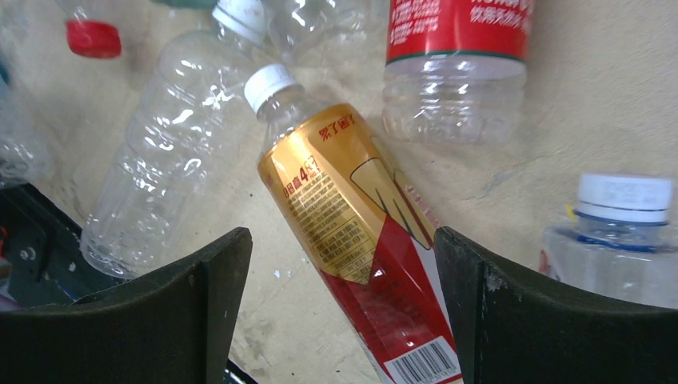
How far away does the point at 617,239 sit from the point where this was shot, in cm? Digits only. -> 13.8
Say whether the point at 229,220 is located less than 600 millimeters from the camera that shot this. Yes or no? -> yes
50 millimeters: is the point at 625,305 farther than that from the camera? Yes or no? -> yes
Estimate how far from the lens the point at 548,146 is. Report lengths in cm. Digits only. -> 18.1
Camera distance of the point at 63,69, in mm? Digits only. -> 311
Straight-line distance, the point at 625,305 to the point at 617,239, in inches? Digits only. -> 3.6
